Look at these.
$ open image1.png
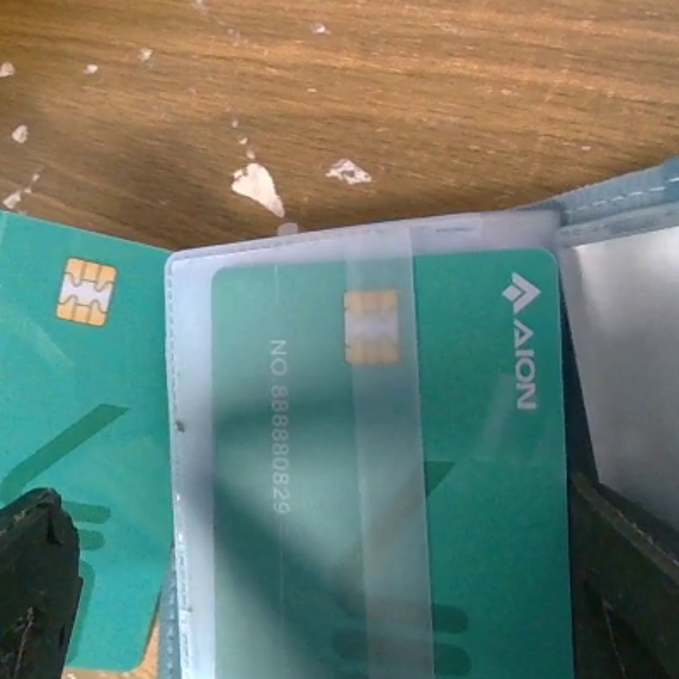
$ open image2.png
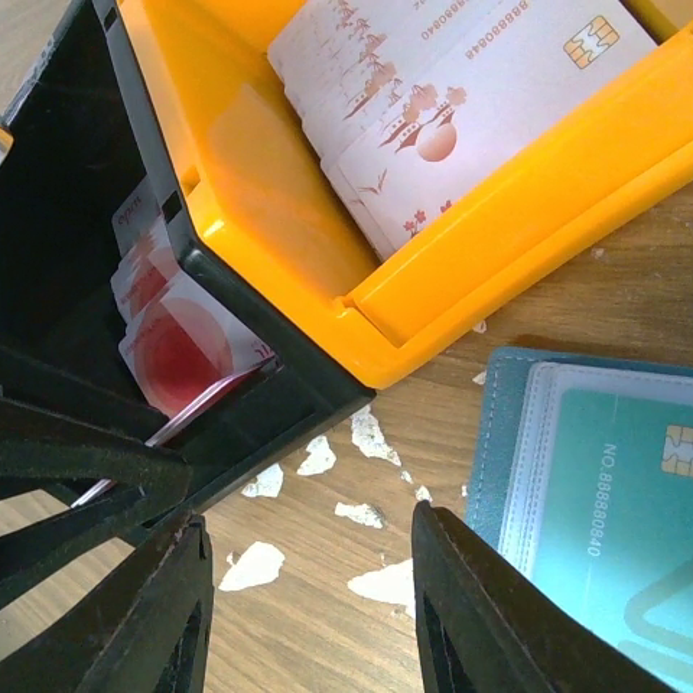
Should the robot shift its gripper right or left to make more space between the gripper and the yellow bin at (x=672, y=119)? left
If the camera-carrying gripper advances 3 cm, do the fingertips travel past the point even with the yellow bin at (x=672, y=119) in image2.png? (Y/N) N.
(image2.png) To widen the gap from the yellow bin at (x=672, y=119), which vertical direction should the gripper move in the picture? down
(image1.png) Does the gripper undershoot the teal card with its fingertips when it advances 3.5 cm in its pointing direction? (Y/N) N.
